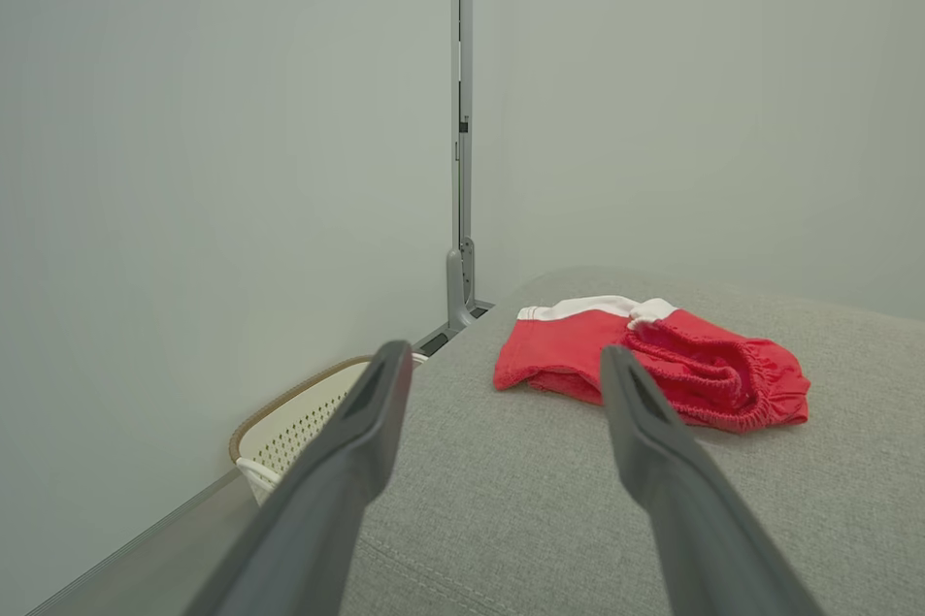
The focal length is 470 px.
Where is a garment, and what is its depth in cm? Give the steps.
Pixel: (677, 363)
Edge pixels: (511, 332), (809, 386)
Size in pixels = √((809 − 511)² + (386 − 332)²) = 303 px
Actual size ≈ 24.0 cm
Distance from the camera = focal length × actual size ÷ size in pixels = 470 × 24.0 ÷ 303 = 37.2 cm
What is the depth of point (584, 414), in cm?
34.5
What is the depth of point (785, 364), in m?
0.328
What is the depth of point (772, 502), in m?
0.276
